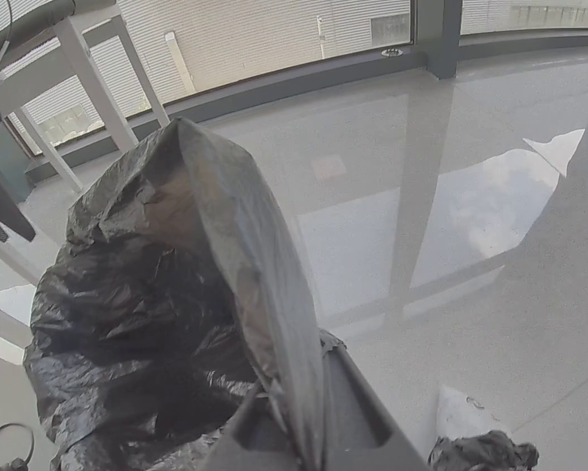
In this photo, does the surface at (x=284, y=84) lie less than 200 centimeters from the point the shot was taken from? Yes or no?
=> yes
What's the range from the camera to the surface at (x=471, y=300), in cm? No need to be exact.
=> Estimated at 37 centimeters.
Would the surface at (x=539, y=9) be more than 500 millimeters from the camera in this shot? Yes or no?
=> yes
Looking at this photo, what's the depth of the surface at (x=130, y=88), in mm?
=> The surface at (x=130, y=88) sits about 754 millimeters away.
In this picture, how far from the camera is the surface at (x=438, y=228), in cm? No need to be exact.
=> Somewhere near 45 centimeters.
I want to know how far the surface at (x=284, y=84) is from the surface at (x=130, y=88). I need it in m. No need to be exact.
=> About 0.48 meters apart.
